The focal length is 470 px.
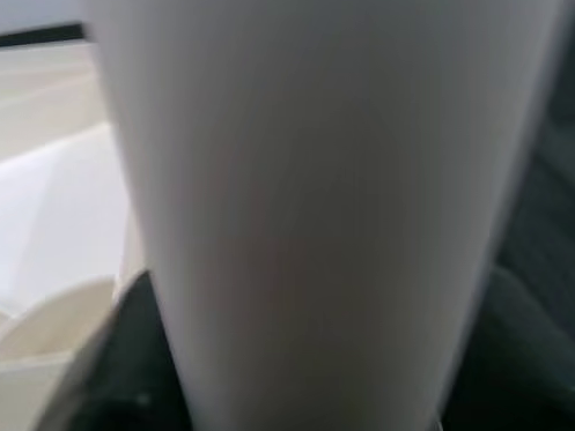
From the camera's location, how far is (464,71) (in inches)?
2.03

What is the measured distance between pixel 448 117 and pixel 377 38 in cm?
1.3

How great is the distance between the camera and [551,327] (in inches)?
2.46

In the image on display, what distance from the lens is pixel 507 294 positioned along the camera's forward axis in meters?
0.064

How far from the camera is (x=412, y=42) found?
0.156ft

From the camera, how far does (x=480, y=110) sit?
2.17 inches

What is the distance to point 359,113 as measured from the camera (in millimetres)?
49

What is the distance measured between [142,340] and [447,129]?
45mm

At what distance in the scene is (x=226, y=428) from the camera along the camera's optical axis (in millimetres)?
60

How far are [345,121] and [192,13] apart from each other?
0.063 ft

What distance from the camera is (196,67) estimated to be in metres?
0.049

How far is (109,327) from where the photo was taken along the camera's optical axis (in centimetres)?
6.1

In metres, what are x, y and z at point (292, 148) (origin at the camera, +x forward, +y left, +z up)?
(0.051, 0.000, 0.007)

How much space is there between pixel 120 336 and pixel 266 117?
33 millimetres

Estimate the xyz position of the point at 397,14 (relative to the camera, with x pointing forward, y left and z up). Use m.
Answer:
(0.046, -0.011, 0.020)

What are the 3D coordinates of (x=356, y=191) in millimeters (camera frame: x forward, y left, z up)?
(53, -8, 3)

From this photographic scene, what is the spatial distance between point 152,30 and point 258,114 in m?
0.015
